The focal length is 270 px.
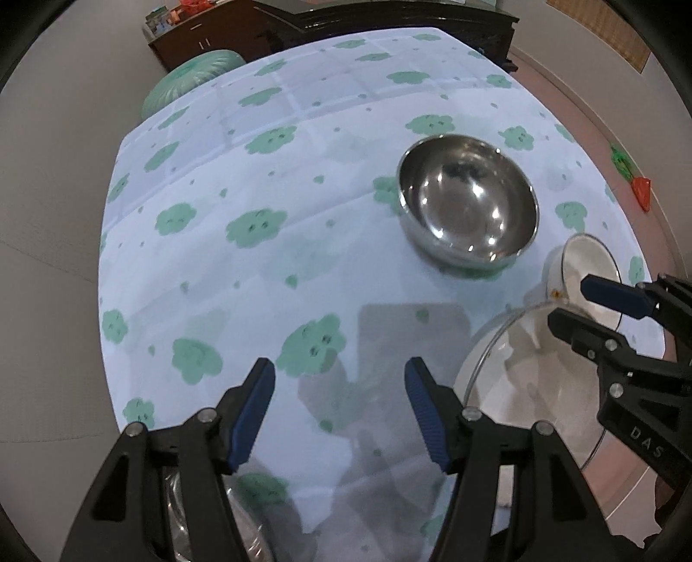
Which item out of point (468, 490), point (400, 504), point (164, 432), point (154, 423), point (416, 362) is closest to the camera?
point (468, 490)

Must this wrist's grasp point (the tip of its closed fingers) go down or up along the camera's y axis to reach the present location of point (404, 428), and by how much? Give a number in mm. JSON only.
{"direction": "down", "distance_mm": 79}

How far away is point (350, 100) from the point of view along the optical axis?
293 millimetres

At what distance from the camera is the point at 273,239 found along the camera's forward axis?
0.252 metres

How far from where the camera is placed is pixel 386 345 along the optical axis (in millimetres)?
220

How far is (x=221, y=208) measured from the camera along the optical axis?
0.887 feet

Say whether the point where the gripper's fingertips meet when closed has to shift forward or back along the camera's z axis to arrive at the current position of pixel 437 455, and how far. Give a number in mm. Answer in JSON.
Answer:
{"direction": "back", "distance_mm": 63}

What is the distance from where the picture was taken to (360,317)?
0.749ft

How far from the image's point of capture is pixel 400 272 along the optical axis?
0.233 meters

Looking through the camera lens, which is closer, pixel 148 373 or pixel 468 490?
pixel 468 490

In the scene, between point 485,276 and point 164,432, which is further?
point 485,276

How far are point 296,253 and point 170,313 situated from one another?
15.8cm

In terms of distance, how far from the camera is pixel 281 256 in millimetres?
248

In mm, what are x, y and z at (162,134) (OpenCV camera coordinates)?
(-322, -295, 334)

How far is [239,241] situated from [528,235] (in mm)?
272

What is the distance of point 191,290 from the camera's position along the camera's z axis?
0.827 feet

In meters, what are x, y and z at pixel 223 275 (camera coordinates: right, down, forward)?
(-0.118, -0.021, 0.251)

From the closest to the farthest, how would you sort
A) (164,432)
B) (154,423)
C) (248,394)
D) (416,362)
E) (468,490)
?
1. (468,490)
2. (164,432)
3. (248,394)
4. (416,362)
5. (154,423)

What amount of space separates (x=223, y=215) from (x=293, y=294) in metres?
0.128

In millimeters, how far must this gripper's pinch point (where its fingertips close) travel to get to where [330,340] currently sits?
97

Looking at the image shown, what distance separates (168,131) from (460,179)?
18.67 inches

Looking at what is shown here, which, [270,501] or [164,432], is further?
[270,501]

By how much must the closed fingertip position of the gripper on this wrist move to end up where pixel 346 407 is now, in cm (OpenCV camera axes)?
(0.6, 6.1, 8.1)

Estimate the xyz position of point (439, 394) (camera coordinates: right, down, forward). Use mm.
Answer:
(37, 36, 88)

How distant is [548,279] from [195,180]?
0.432m

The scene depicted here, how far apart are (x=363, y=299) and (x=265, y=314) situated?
0.091 meters

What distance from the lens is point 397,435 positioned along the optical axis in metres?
0.201
